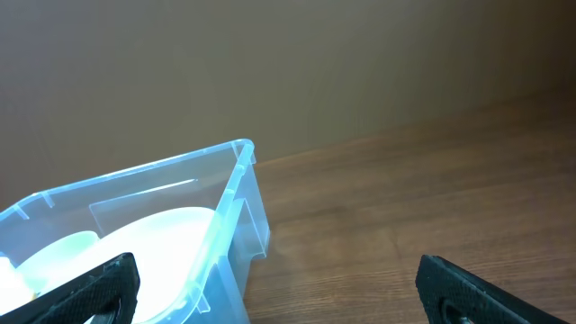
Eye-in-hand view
hand lateral shift for the container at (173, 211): Left: 15.5 cm.
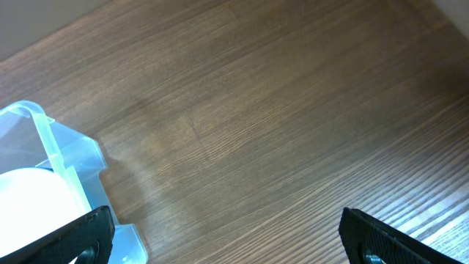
hand lateral shift for the container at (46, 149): Left: 21.9 cm.
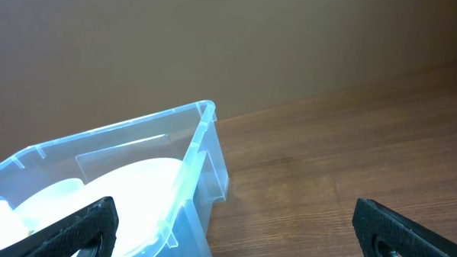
hand lateral shift for the container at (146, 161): Left: 15.7 cm.
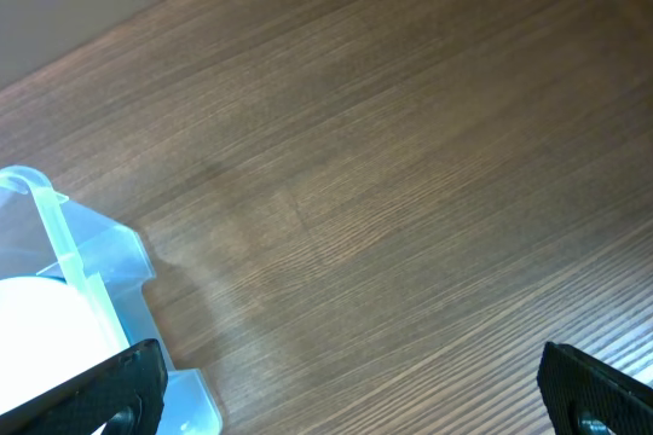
hand lateral shift for the container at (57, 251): Left: 21.5 cm.
